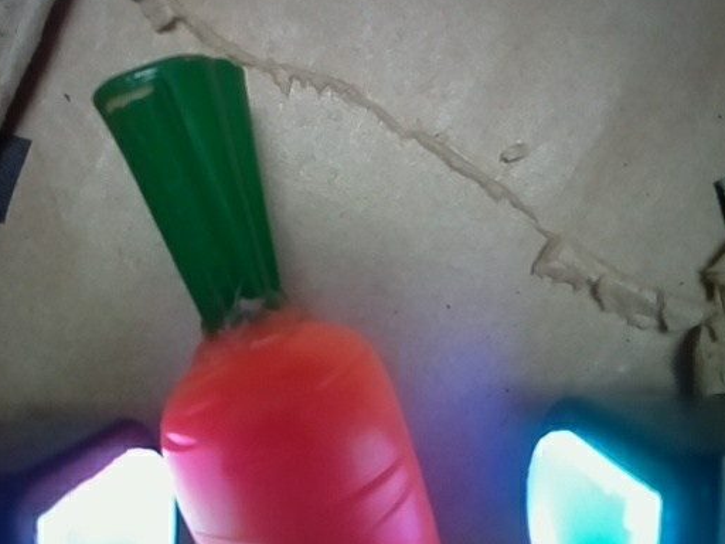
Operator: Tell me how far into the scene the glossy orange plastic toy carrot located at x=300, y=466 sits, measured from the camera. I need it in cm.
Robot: 5.1 cm
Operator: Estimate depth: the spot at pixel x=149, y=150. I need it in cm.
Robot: 5.2 cm
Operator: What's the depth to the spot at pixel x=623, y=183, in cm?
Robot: 6.9 cm
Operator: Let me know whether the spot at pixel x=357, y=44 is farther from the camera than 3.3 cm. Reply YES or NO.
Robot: YES
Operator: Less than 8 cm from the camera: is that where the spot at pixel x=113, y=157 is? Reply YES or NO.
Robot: YES
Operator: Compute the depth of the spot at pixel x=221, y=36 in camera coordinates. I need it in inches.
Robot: 2.6 in
